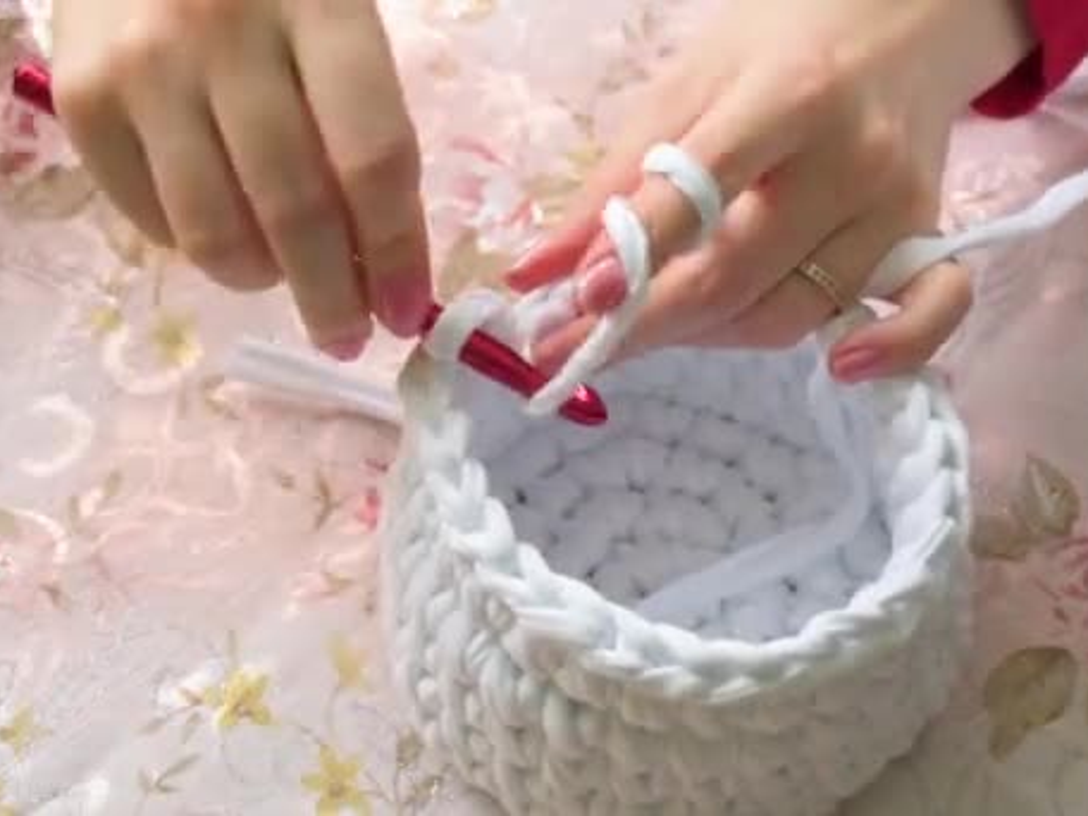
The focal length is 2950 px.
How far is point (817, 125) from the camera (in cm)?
64.2
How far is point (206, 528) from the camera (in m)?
0.688
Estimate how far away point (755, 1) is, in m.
0.674
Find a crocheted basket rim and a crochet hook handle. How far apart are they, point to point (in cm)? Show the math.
Crocheted basket rim: at (662, 643), depth ≈ 60.2 cm
Crochet hook handle: at (476, 344), depth ≈ 63.3 cm
Offset in the image plane ≈ 7.4 cm
Depth offset = 63.3 − 60.2 = 3.1 cm
Total distance = √(offset in the image plane² + depth offset²) = √(7.4² + 3.1²) = 8.0 cm
